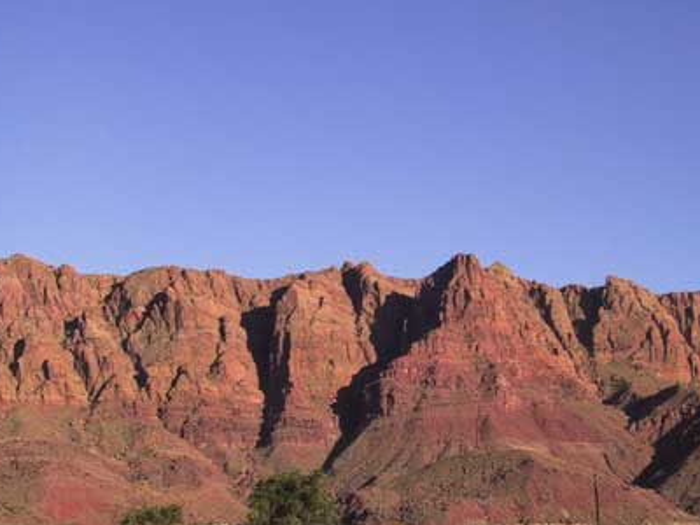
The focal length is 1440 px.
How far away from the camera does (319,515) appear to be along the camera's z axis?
77446 millimetres

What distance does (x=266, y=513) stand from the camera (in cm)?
7577

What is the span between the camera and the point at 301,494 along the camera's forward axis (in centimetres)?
7759

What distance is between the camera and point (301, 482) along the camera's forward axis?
259 feet
